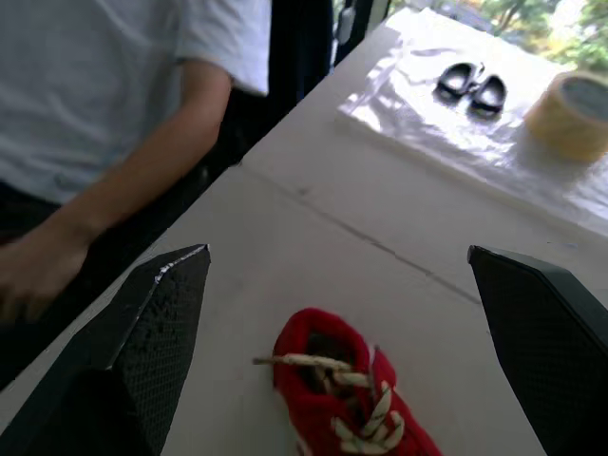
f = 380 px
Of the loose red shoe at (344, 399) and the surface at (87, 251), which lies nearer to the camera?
loose red shoe at (344, 399)
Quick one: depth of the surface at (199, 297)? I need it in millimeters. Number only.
95
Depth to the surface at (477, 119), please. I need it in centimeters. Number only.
44.7
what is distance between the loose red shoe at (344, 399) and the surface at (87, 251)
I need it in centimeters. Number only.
32.1
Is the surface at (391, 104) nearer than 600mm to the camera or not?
yes
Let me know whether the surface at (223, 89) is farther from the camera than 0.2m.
yes
